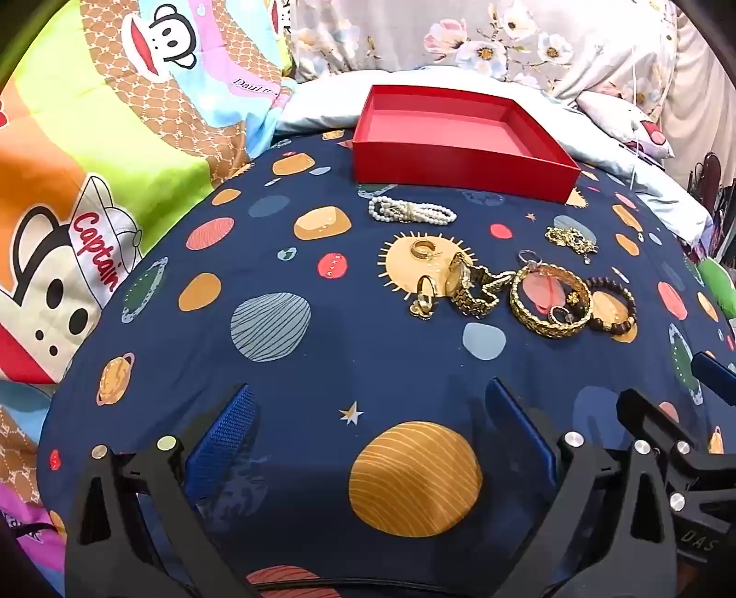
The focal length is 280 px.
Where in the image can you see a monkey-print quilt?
[92,161]

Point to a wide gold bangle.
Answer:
(549, 301)

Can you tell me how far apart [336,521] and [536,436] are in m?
0.079

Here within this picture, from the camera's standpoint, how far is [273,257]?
19.2 centimetres

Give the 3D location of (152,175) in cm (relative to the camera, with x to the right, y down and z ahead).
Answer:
(-22.6, -12.9, 21.0)

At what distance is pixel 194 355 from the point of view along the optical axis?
5.43 inches

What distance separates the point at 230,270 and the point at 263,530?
16.6cm

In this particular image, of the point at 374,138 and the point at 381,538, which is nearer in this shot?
the point at 381,538

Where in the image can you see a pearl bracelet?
(411,213)

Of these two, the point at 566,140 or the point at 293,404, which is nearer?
the point at 293,404

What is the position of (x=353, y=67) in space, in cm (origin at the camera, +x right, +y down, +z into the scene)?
(-6.1, -97.6, 89.7)

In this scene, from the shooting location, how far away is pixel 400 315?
15.5 centimetres

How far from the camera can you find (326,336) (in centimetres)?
14.6

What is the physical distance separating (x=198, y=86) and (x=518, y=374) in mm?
625

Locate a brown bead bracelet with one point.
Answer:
(613, 308)

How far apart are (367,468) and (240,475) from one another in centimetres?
5.6

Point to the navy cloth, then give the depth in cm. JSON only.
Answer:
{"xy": [322, 368], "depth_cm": 13.4}

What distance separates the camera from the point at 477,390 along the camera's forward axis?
4.82 inches

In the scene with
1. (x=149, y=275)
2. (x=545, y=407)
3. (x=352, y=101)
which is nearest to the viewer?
(x=545, y=407)

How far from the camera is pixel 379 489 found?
0.094m

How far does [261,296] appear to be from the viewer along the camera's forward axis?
16.7cm

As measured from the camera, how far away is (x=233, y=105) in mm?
372

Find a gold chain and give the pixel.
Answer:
(570, 239)
